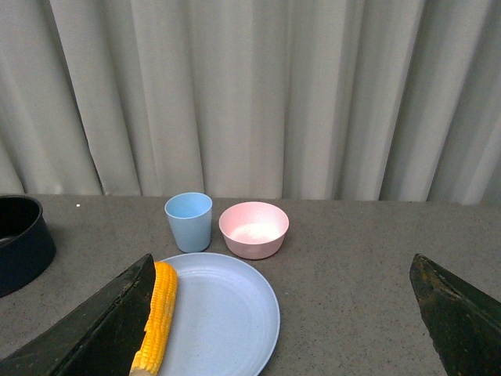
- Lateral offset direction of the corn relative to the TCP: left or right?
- left
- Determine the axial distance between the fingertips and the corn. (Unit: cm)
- around 12.3cm
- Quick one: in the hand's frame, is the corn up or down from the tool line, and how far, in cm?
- 25.3cm down
